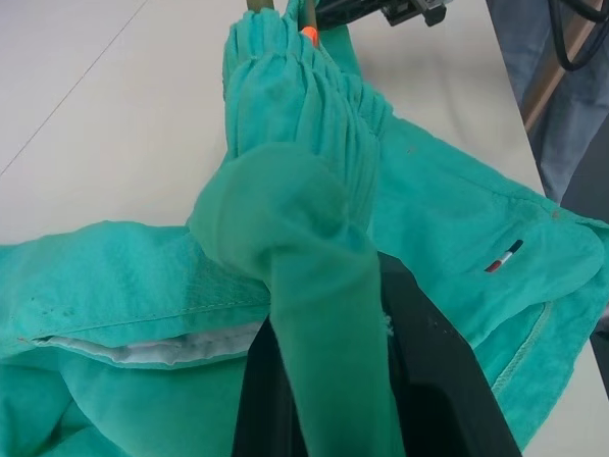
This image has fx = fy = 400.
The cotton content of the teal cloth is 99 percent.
hey which is further back, the surface at column 92, row 285 or the surface at column 335, row 215
surface at column 92, row 285

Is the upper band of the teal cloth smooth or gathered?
The upper band of the cloth is gathered.

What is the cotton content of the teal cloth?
99 percent

What is the range offset of the gathered waistband @ column 291, row 100 behind the surface at column 328, row 226 (inches)? Just the number.
1.2

What's the distance to the surface at column 409, row 67 from the camera position (inches)? Just the number.
13.9

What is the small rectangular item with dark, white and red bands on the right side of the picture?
A small fabric label

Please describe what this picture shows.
A teal garment with a gathered band is held up in front of a pale surface, with black gripper parts visible at the top and bottom.

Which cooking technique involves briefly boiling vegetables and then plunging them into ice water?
Blanching

How far off is the gathered waistband @ column 291, row 100 from the surface at column 328, row 226 (inches)? Just the number.
1.7

